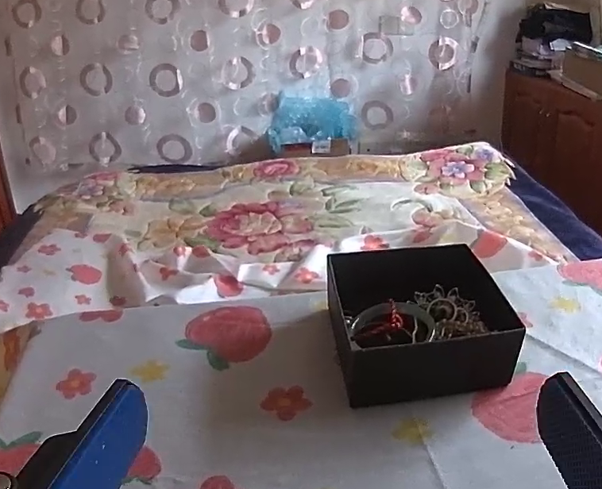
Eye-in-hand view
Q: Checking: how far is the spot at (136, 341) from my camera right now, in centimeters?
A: About 41.2 centimeters from the camera.
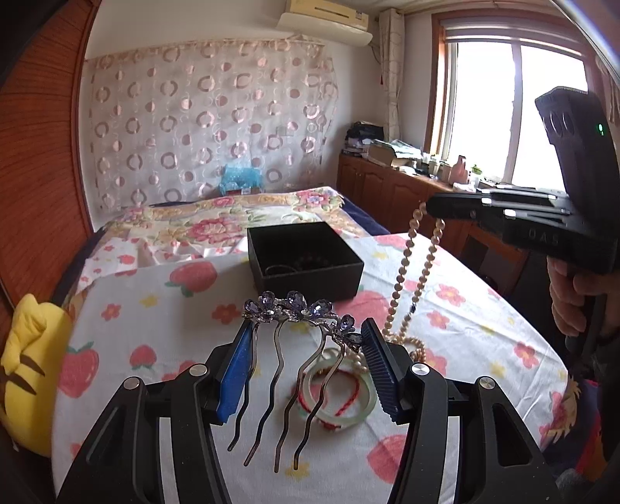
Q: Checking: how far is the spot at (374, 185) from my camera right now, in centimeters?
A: About 185.9 centimeters from the camera.
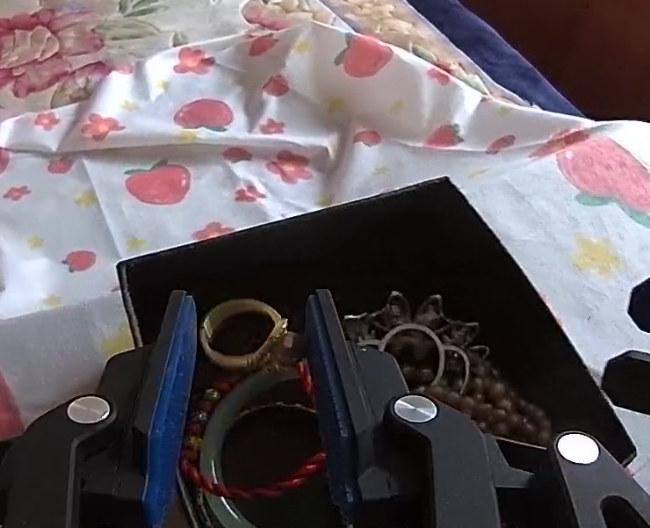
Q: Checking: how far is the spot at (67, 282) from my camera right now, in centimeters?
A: About 49.6 centimeters from the camera.
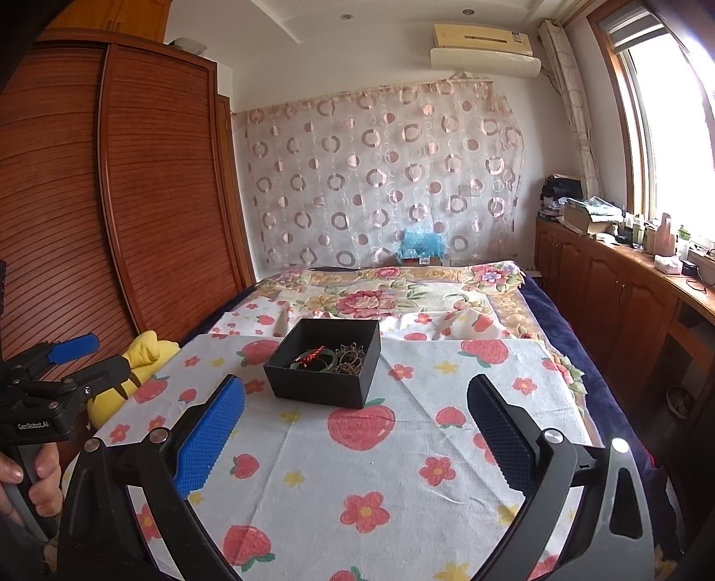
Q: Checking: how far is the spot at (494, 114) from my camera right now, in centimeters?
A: About 153.7 centimeters from the camera.
